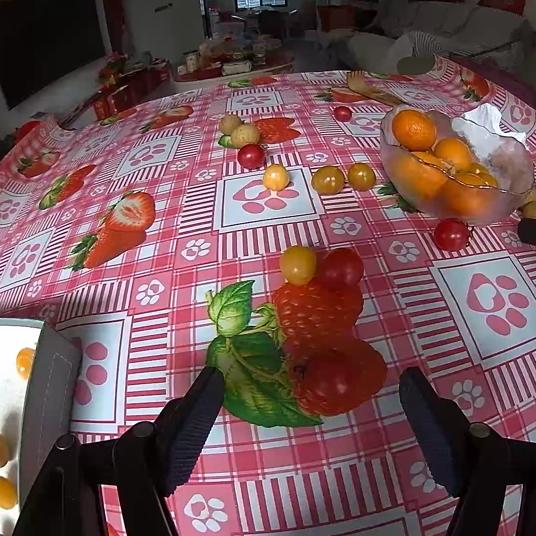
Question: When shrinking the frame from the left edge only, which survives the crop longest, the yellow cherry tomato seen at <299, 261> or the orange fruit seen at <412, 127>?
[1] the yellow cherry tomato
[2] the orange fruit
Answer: [2] the orange fruit

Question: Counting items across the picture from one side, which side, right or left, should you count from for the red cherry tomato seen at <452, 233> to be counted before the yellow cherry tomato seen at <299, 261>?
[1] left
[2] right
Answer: [2] right

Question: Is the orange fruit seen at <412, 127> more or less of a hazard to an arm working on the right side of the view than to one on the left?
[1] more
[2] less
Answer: [1] more

